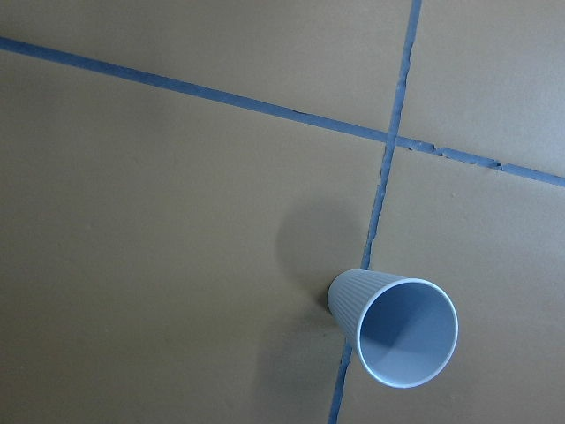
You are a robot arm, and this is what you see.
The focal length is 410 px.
Estimate the distance between the camera and the spot at pixel column 547, row 79. [centimeters] Number only.
44.2
what is distance of the spot at pixel column 347, row 76 to the camera
[centimeters] Number only.
39.3
Tell me if the spot at pixel column 346, row 289 is beyond 20 cm from the camera. (yes/no)
Yes
I'd like to know which is nearer the camera: the spot at pixel column 30, row 28 or the spot at pixel column 507, row 238.
spot at pixel column 30, row 28
How far is the spot at pixel column 216, row 303 from me, looking through this camera (centimeters)? Number only.
38.0
In this picture, how far from the camera is the spot at pixel column 516, row 82 (centimeters)? Number only.
43.3
